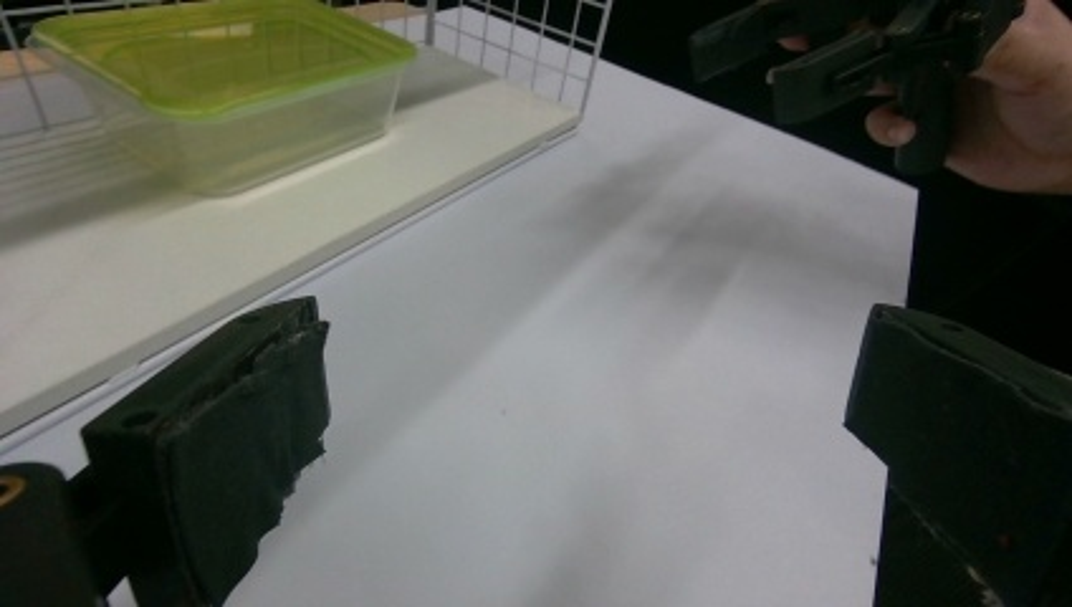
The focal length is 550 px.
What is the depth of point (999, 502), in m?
0.065
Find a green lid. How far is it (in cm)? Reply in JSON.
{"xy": [211, 59], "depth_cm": 31.6}
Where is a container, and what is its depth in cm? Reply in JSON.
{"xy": [228, 115], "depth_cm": 22.7}
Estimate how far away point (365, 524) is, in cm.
17.4
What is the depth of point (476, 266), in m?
0.282
